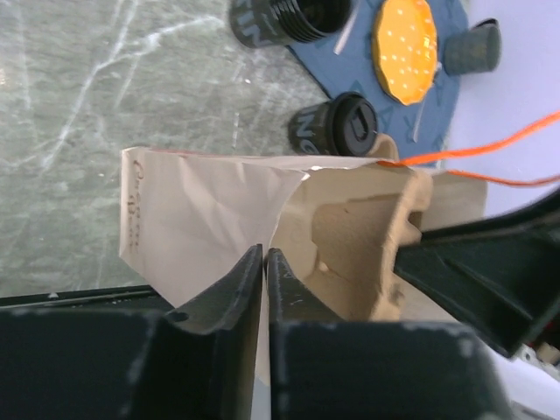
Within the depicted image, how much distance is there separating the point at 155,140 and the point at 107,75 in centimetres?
7.5

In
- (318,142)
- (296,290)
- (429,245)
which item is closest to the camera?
(296,290)

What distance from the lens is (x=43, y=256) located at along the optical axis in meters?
0.318

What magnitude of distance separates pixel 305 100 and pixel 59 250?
36.5 centimetres

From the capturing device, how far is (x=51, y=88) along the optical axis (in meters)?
0.303

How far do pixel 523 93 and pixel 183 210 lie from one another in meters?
0.832

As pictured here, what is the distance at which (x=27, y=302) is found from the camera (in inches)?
12.40

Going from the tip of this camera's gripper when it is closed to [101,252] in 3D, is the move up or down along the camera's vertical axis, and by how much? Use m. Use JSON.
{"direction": "down", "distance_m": 0.024}

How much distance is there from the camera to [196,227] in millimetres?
214

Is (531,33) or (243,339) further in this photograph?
(531,33)

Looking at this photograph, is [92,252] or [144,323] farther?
[92,252]

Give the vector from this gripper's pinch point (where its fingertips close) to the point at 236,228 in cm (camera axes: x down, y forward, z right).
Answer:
(-0.9, 3.3, -1.6)

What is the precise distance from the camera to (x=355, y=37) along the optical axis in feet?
1.784

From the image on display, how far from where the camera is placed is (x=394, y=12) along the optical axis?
58.6 cm

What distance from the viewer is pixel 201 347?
4.5 cm

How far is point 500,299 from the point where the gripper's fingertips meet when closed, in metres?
0.126

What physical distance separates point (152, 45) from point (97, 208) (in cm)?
17.8

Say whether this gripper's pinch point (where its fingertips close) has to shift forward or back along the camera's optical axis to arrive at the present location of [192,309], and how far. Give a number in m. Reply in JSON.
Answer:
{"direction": "back", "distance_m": 0.070}

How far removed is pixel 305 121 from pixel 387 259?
345 mm

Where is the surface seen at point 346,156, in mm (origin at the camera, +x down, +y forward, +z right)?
(-68, 418, 83)

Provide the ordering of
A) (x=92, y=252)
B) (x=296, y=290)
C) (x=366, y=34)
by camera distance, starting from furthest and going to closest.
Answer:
(x=366, y=34)
(x=92, y=252)
(x=296, y=290)

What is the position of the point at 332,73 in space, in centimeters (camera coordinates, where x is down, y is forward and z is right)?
(-21.1, 52.2, 8.3)

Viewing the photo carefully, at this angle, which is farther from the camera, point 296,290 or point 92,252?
point 92,252

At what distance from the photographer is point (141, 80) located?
1.148ft

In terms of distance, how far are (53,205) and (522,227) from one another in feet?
1.195

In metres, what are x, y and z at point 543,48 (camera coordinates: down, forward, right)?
(-0.346, 0.718, 0.561)

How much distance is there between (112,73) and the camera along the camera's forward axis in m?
0.332
